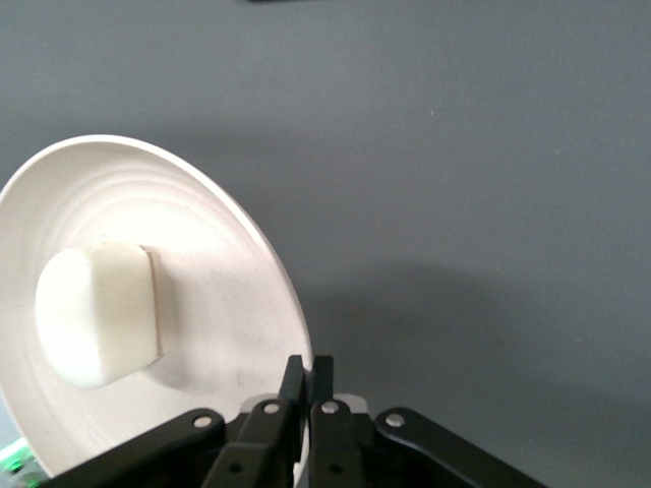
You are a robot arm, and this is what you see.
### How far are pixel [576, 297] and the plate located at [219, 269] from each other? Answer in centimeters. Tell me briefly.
It's about 30.4 centimeters.

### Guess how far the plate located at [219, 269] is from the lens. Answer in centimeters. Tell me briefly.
About 17.0 centimeters.

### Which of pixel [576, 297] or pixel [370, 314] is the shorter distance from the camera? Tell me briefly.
Pixel [576, 297], I think.

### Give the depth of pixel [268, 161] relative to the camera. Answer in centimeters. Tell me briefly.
Approximately 40.8 centimeters.

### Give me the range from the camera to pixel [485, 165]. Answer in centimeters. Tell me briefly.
It's about 33.9 centimeters away.

